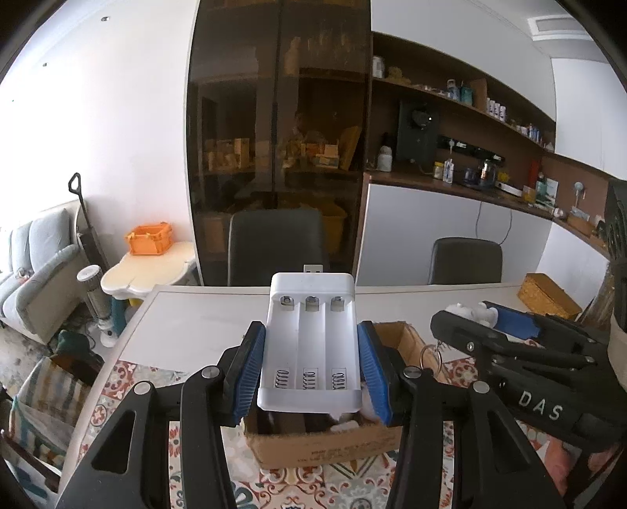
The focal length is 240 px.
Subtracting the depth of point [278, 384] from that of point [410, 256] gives 40.6 inches.
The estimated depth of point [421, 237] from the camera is 42.7 inches.
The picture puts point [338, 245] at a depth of 51.2 inches.
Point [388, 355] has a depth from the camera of 3.6 inches.
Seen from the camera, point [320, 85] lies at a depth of 34.0 inches.
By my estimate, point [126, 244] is 57.3 inches from the camera.
